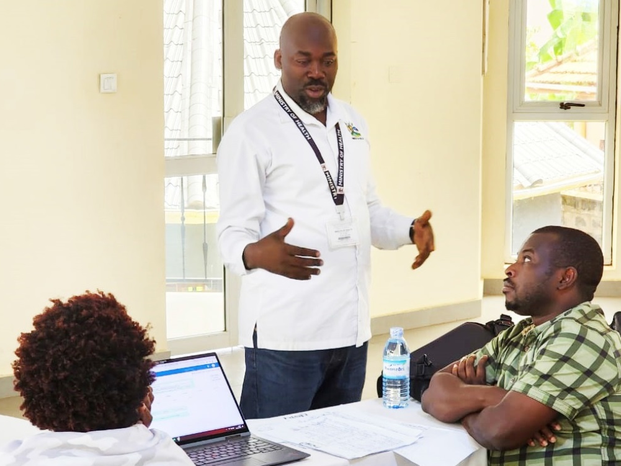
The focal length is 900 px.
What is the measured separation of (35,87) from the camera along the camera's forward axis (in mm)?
4542

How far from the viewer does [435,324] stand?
21.1 feet

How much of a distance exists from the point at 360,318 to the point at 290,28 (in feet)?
2.80

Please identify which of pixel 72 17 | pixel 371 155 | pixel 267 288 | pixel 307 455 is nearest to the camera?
pixel 307 455

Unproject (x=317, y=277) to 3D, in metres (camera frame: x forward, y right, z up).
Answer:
(2.55, 0.02, -0.12)

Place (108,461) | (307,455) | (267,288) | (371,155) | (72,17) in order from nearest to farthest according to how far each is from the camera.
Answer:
(108,461) → (307,455) → (267,288) → (72,17) → (371,155)

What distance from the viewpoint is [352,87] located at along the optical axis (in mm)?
5853

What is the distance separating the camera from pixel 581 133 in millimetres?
7467

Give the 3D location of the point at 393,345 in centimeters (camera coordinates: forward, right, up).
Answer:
(254, 23, -32)

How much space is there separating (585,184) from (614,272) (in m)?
0.77

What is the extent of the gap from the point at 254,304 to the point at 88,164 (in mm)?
2468

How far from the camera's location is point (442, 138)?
635 centimetres

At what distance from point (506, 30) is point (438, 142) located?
57.6 inches

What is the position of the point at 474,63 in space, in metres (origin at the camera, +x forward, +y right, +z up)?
(6.42, 1.17, 1.21)

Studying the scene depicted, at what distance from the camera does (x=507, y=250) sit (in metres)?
7.49

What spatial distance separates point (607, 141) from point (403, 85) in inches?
87.3

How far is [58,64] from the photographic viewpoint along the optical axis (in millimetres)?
4604

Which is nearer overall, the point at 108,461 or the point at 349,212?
the point at 108,461

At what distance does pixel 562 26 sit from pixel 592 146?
3.30 ft

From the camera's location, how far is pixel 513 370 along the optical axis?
2.23 metres

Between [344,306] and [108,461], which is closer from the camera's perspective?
[108,461]

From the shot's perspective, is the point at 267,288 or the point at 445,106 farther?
the point at 445,106

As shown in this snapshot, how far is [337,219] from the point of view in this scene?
8.44 feet
